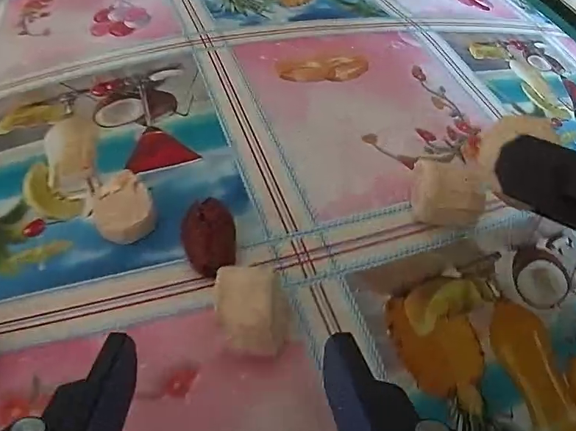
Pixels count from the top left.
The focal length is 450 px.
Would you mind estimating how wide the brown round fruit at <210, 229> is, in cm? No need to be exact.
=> 2 cm
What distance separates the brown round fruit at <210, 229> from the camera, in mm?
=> 151 mm
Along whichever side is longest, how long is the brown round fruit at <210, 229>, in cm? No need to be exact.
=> 3 cm
